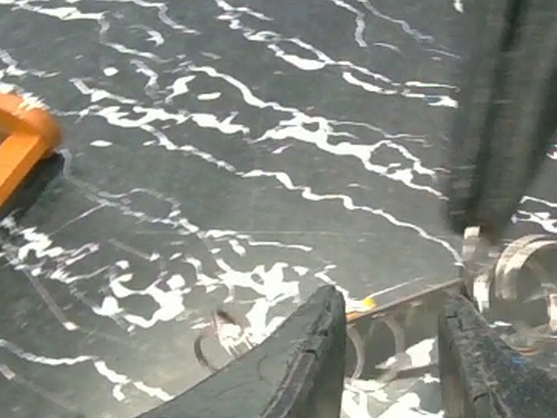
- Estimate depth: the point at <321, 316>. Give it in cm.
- 12.3 cm
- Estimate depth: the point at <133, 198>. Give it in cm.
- 38.9 cm
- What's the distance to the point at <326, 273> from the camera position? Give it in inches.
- 13.7 in
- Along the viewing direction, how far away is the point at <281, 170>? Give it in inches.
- 15.3 in
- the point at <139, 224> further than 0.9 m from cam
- no
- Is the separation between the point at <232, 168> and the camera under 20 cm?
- no
